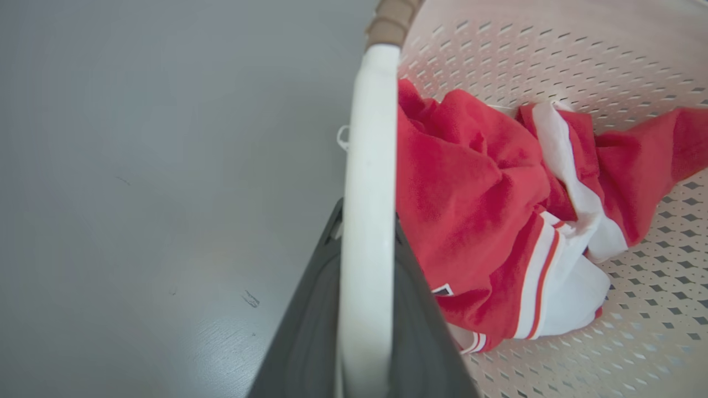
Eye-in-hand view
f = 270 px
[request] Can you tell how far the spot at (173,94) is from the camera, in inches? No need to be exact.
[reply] 7 in
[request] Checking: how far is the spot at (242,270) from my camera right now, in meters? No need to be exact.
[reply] 0.20 m
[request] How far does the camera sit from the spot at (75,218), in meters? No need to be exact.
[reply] 0.17 m
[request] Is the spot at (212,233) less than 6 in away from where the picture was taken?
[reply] nope
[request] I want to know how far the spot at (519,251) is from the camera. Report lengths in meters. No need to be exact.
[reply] 0.15 m
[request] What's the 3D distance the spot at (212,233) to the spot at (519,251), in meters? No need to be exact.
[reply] 0.20 m
